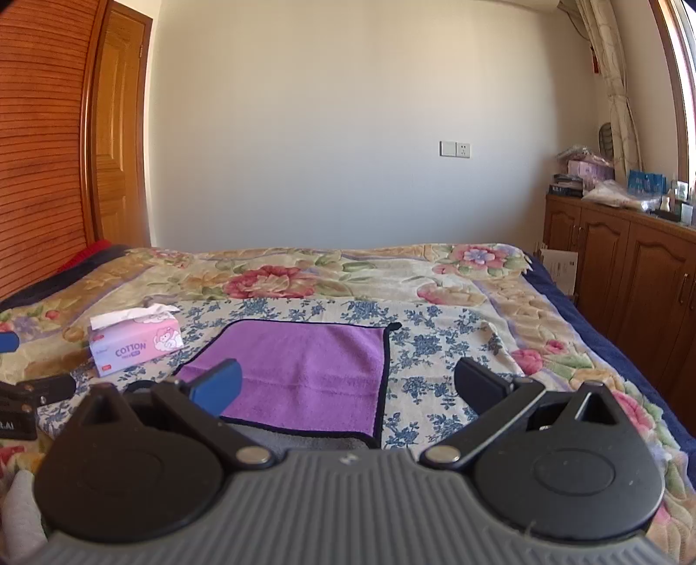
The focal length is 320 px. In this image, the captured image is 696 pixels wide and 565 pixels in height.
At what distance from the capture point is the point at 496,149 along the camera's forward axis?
1.526 meters

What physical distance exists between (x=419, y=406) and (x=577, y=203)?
1468 millimetres

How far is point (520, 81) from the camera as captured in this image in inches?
53.71

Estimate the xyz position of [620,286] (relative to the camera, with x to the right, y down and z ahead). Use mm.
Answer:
(1064, 5, 934)

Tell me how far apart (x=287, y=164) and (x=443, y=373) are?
1.560m

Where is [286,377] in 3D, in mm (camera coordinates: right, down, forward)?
(-81, 117, 391)

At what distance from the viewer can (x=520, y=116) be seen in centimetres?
143.9

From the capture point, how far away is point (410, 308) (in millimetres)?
611

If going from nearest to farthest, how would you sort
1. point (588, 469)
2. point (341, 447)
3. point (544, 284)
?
point (588, 469) → point (341, 447) → point (544, 284)

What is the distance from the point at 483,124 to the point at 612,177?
30.18 inches

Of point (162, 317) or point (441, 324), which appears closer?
point (162, 317)

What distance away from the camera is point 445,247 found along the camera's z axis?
3.347 feet

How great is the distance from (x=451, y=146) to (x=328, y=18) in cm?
102.9

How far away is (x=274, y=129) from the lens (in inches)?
63.28

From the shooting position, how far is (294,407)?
337mm

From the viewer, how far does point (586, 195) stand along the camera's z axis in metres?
1.164

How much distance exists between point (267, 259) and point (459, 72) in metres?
1.435

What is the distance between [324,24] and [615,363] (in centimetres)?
196.3

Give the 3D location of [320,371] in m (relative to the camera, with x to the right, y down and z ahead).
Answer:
(-0.038, 0.111, 0.405)

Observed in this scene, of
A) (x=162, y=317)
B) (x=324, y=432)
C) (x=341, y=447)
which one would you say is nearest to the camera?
(x=341, y=447)

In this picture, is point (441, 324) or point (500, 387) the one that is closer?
point (500, 387)

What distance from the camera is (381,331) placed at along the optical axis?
1.700 ft

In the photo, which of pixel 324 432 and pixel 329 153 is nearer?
pixel 324 432
